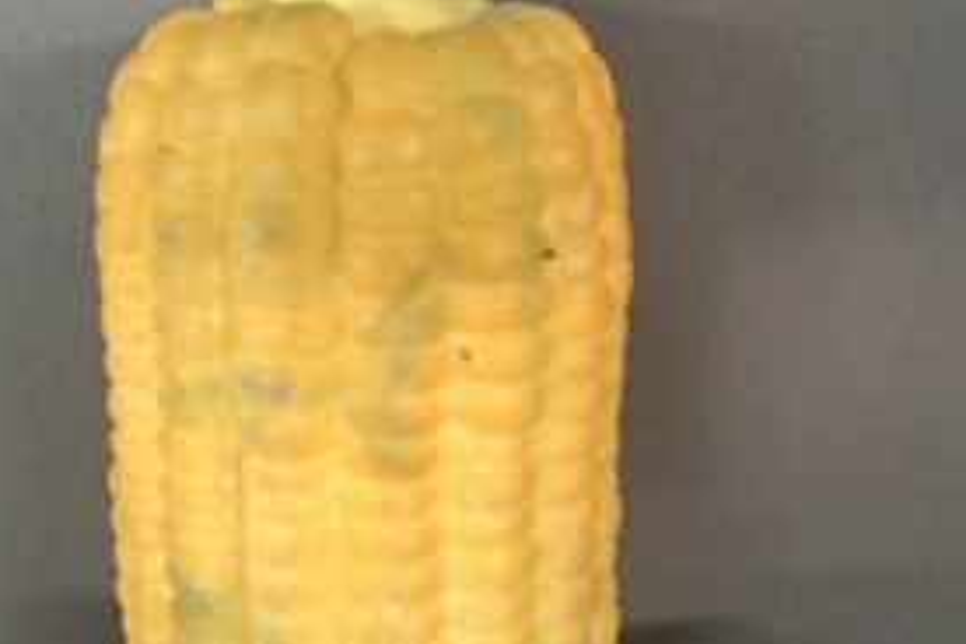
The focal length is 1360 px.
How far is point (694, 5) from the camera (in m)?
0.148
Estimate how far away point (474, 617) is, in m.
0.116
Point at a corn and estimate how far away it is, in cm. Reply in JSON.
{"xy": [362, 218], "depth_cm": 10.8}
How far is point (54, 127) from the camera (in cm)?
15.1
